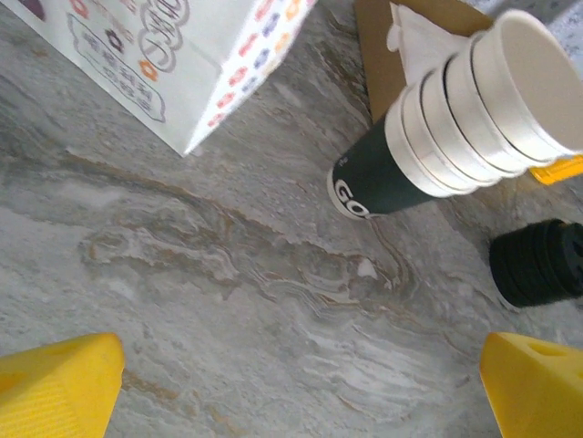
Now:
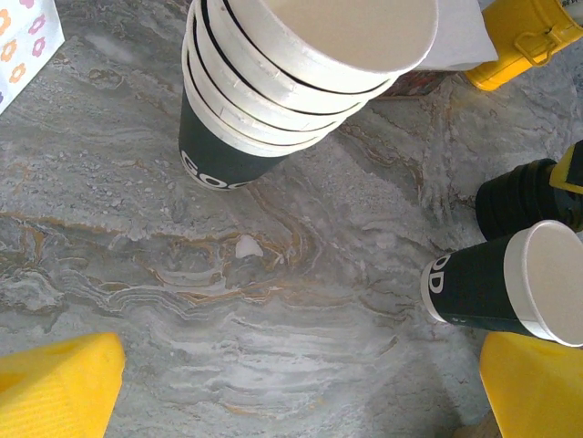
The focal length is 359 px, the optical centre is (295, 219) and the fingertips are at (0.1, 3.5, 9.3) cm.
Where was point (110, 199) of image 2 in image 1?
[277, 206]
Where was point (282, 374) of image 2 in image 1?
[383, 383]
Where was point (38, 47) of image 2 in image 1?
[247, 84]
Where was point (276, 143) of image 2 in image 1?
[451, 186]
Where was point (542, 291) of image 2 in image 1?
out of view
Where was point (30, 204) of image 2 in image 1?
[225, 197]
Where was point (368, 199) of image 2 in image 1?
[453, 252]
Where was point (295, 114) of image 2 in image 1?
[490, 167]
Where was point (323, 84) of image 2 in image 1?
[527, 151]
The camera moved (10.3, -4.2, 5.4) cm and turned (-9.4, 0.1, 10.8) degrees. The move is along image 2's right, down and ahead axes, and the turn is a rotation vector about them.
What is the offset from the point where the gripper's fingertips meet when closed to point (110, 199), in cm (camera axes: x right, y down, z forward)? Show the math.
Match in image 1: (277, 206)
Lens distortion: small
With the camera's turn undone = (277, 206) rotated by (9.4, -0.1, -10.8) degrees = (268, 150)
Parallax in x = 268 - 110 = 158 px
Pixels from centre = 268 - 295 = -27 px
Depth = (focal length * move right - pixels from centre * move ahead) / parallax = (359 * 10.3 - (-27) * 5.4) / 158 = (3697.7 - (-145.8)) / 158 = 3843.5 / 158 = 24.3 cm
Right of the camera = (x - centre x) * depth / focal length = (110 - 295) * 24.3 / 359 = -12.5 cm
Down from the camera = (y - centre y) * depth / focal length = (199 - 219) * 24.3 / 359 = -1.4 cm
From the fingertips = (right, down, depth) - fingertips = (-12.5, -1.4, 24.3) - (0.1, 3.5, 9.3) = (-12.6, -4.9, 15.0) cm
Would the fingertips close on that exact spot? no
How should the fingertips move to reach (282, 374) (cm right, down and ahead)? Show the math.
Match in image 1: (383, 383)
Lens distortion: small
With the camera's turn undone = (383, 383) rotated by (9.4, -0.1, -10.8) degrees = (400, 299)
Parallax in x = 400 - 282 = 118 px
Pixels from centre = 400 - 295 = 105 px
Depth = (focal length * move right - pixels from centre * move ahead) / parallax = (359 * 10.3 - 105 * 5.4) / 118 = (3697.7 - 567) / 118 = 3130.7 / 118 = 26.5 cm
Right of the camera = (x - centre x) * depth / focal length = (282 - 295) * 26.5 / 359 = -1.0 cm
Down from the camera = (y - centre y) * depth / focal length = (374 - 219) * 26.5 / 359 = 11.4 cm
From the fingertips = (right, down, depth) - fingertips = (-1.0, 11.4, 26.5) - (0.1, 3.5, 9.3) = (-1.1, 7.9, 17.2) cm
Would the fingertips close on that exact spot? no
